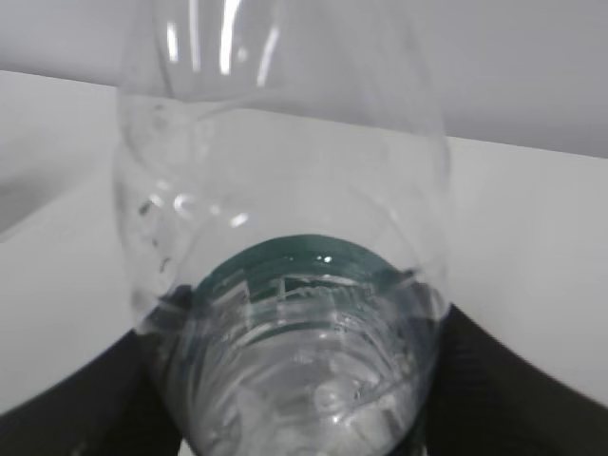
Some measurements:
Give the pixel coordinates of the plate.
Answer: Not in the image.
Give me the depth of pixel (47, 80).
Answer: 56.6 cm.
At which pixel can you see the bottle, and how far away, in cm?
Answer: (286, 190), 31.5 cm
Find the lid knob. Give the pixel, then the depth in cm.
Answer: Not found.
